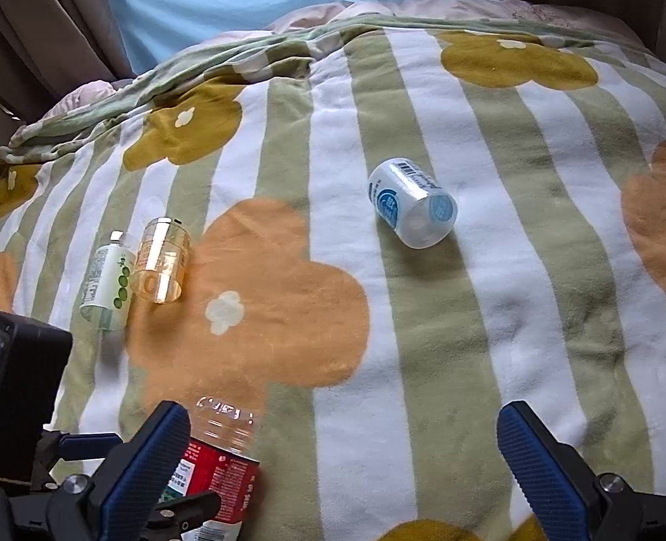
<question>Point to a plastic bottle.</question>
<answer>column 216, row 483</answer>
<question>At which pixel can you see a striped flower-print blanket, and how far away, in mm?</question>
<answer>column 460, row 311, 285 mm</answer>
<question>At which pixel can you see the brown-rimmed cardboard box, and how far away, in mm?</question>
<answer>This photo doesn't show any brown-rimmed cardboard box.</answer>
